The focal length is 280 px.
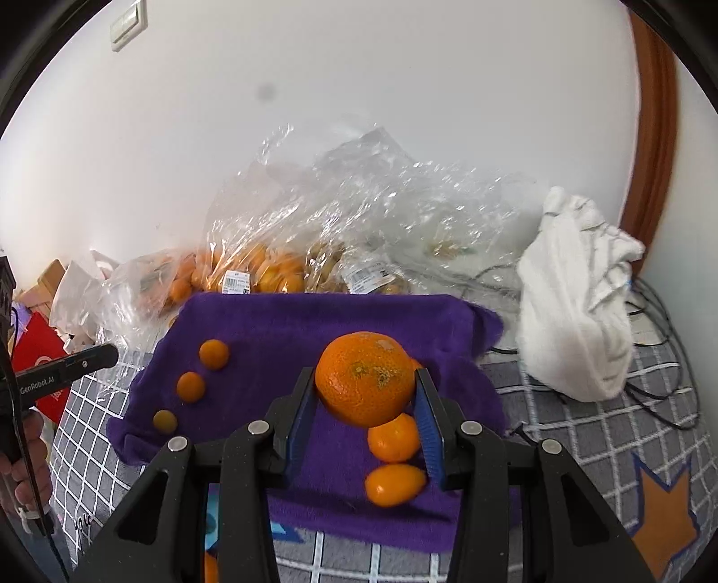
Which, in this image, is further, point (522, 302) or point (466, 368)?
point (522, 302)

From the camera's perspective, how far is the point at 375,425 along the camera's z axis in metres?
0.101

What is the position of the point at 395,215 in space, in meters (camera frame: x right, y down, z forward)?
(0.037, -0.108, 0.316)

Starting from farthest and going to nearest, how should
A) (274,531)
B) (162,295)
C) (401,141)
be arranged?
(162,295), (401,141), (274,531)

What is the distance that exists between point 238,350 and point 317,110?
0.312 metres

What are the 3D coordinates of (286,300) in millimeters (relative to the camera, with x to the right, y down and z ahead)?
(-84, -5, 293)

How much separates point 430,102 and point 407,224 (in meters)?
0.166

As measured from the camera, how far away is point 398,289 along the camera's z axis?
0.294 m

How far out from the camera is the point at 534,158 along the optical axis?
29.3cm

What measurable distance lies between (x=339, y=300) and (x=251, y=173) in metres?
0.208

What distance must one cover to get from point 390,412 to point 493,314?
0.191 meters

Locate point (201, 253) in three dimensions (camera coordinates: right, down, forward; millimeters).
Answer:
(-255, -82, 374)

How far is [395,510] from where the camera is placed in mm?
154

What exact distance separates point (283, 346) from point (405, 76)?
1.160 ft

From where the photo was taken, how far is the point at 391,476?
160 millimetres

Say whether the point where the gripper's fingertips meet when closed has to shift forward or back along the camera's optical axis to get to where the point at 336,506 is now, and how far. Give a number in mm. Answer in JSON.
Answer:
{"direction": "forward", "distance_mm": 37}

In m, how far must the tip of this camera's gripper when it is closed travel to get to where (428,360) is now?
0.133

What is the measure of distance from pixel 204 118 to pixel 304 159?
178 millimetres

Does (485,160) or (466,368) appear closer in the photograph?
(466,368)

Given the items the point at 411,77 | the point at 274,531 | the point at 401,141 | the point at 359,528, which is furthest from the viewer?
the point at 401,141

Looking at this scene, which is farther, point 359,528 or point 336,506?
point 336,506

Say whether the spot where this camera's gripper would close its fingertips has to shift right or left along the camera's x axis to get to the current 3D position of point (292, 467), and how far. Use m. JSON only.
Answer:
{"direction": "left", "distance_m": 0.022}

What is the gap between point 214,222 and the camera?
34.9 centimetres

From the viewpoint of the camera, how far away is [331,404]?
10.2 cm

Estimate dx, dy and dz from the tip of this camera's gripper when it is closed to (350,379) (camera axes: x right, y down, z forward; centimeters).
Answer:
(-0.6, -0.9, -2.8)

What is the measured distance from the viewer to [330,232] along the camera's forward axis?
1.117 ft

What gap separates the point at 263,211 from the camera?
34.3cm
